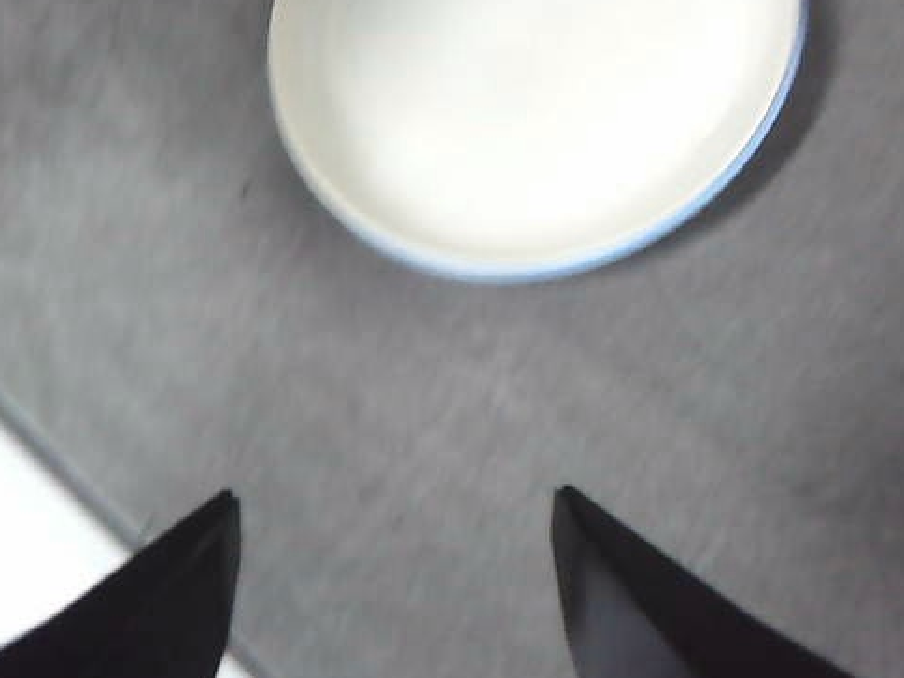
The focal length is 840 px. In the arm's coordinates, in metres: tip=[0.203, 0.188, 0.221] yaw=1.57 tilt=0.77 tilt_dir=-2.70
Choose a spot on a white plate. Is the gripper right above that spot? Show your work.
White plate: at (536, 56)
Where the gripper would land: (605, 560)
Error right in the picture ≈ -0.011 m
Error up in the picture ≈ 0.197 m
Picture right, in the arm's axes = (cos(yaw), sin(yaw)) = (cos(1.57), sin(1.57)) = (0.001, 1.000)
Picture up, in the arm's axes = (-sin(yaw), cos(yaw)) = (-1.000, 0.001)
Move = error right × picture right + error up × picture up = -0.011 × (0.001, 1.000) + 0.197 × (-1.000, 0.001) = (-0.197, -0.011) m
New position = tip + move = (0.203, 0.188) + (-0.197, -0.011) = (0.006, 0.177) m
Length of the move = √((-0.197)² + (-0.011)²) = 0.197 m
Lined up (within 0.02 m)? 0.197 ≥ 0.02, so no
